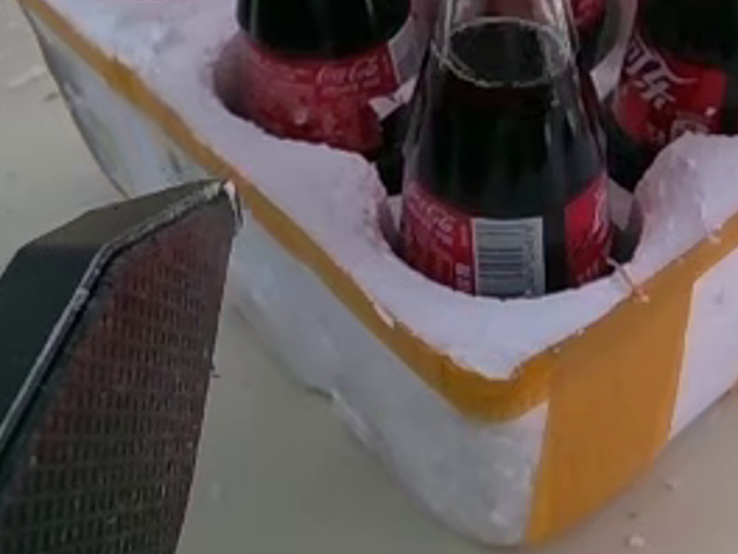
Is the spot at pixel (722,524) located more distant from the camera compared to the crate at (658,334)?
yes

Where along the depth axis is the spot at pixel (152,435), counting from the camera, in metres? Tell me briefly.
The spot at pixel (152,435) is at a depth of 0.083 m.

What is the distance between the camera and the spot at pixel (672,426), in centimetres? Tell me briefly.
From the lens, the spot at pixel (672,426) is about 32.4 cm away.

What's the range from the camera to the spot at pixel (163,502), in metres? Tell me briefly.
The z-distance from the camera to the spot at pixel (163,502) is 0.086 m.

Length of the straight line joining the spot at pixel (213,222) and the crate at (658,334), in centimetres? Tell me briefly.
The distance from the spot at pixel (213,222) to the crate at (658,334) is 19.5 cm.

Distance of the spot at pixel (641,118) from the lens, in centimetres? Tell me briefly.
From the viewpoint of this photo, the spot at pixel (641,118) is 29.8 cm away.

